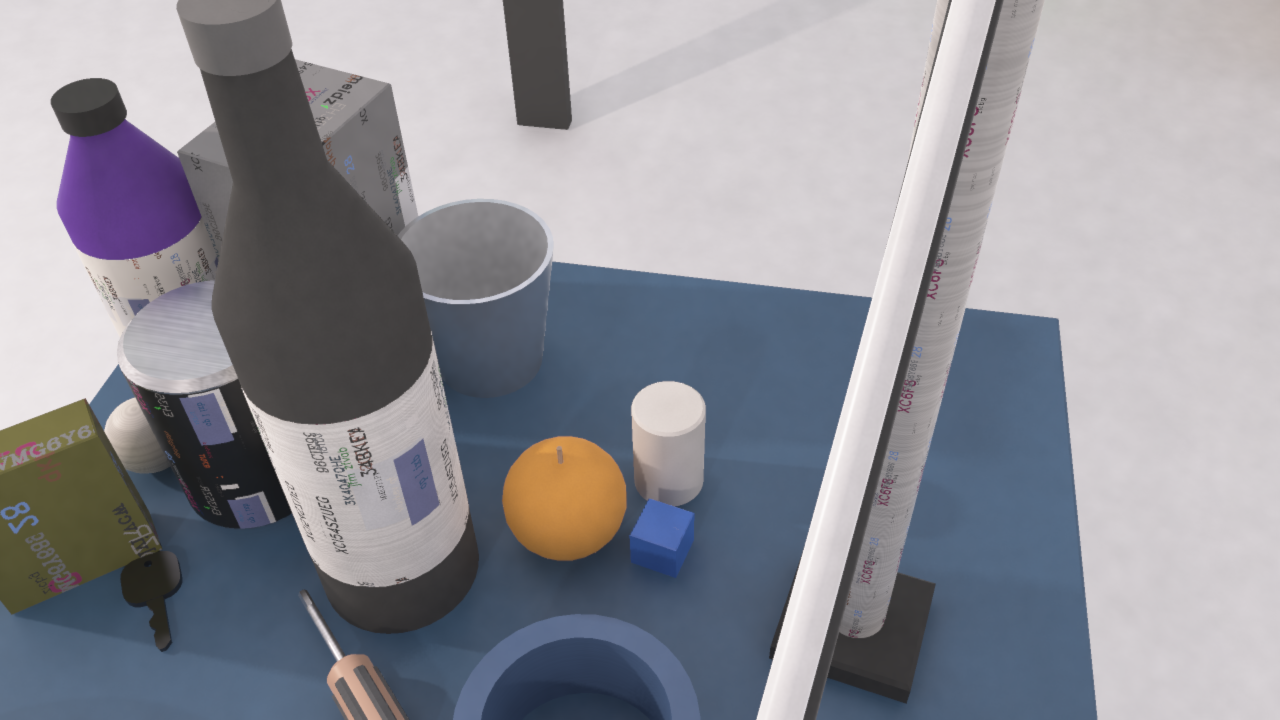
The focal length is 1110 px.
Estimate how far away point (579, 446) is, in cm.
53.1
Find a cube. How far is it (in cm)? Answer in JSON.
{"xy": [662, 537], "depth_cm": 52.9}
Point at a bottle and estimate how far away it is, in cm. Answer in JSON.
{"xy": [330, 340], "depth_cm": 39.0}
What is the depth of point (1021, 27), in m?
0.286
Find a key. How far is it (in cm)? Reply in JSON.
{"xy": [153, 589], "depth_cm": 53.9}
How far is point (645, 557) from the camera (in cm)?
53.9
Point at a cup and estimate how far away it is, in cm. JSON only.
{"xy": [480, 267], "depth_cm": 64.1}
